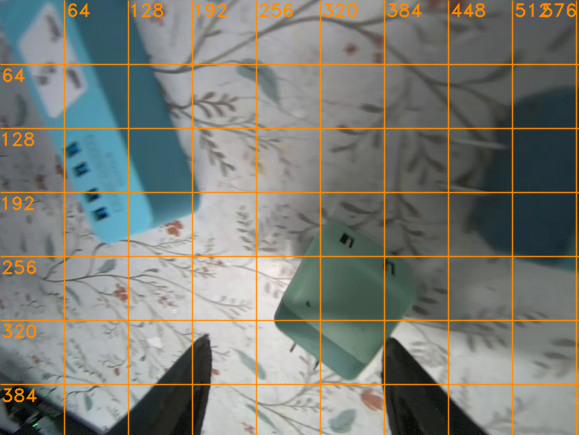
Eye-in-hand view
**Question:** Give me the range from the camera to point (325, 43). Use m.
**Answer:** ~0.091 metres

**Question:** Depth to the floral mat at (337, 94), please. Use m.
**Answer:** ~0.095 metres

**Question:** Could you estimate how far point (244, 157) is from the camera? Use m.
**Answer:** ~0.119 metres

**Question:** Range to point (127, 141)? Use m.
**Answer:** ~0.107 metres

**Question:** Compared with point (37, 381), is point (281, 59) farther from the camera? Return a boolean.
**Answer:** False

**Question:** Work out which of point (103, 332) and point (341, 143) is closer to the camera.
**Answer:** Point (341, 143)

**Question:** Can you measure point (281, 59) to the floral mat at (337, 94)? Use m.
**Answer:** ~0.028 metres

